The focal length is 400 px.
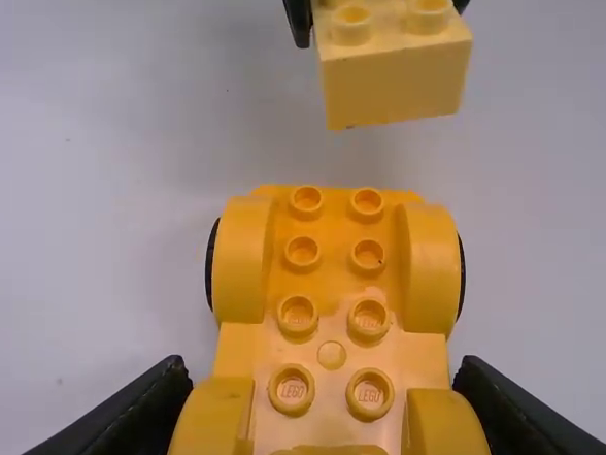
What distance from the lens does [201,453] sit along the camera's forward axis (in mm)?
69

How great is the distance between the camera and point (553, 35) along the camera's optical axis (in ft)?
0.627

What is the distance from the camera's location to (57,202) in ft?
0.455

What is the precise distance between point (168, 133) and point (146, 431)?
113mm

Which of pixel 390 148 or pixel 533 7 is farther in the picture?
pixel 533 7

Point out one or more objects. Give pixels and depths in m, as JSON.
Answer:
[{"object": "pale yellow block", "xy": [395, 86], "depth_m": 0.087}]

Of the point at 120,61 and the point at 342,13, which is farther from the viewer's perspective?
the point at 120,61

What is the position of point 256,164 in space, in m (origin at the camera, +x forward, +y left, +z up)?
(0.146, 0.017, 0.023)

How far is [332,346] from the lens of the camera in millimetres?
89

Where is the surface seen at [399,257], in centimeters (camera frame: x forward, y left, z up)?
(9.7, -2.3, -0.7)

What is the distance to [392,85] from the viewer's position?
8.7cm

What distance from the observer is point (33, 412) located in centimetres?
10.2

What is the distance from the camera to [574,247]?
12.5cm

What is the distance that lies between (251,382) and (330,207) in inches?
1.92

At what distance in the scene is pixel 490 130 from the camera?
155 mm

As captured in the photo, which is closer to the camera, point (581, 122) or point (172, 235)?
point (172, 235)

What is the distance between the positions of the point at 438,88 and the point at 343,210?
38mm

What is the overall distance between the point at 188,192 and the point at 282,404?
0.084m
